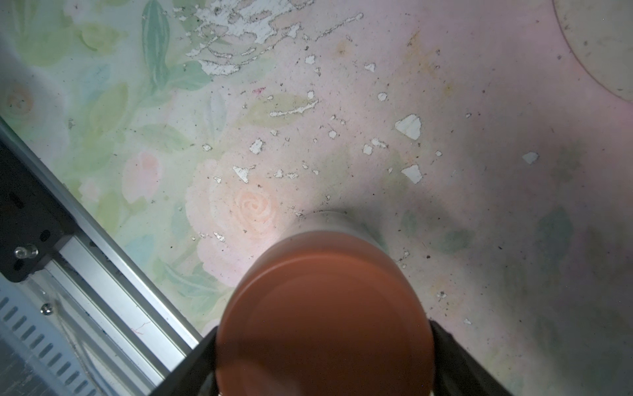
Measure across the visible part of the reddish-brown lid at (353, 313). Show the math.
Real size ≈ 6.7 cm
Edges: (224, 313), (424, 313)
Size in the image = 424 - 224 = 200 px
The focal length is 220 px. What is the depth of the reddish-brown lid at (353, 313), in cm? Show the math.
Distance from the camera = focal length × real size / size in the image = 220 × 6.7 / 200 = 7.4 cm
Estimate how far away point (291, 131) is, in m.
0.185
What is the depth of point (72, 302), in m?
0.198
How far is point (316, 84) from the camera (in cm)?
18.2
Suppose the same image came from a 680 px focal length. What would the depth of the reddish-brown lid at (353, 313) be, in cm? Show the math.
Distance from the camera = focal length × real size / size in the image = 680 × 6.7 / 200 = 22.8 cm
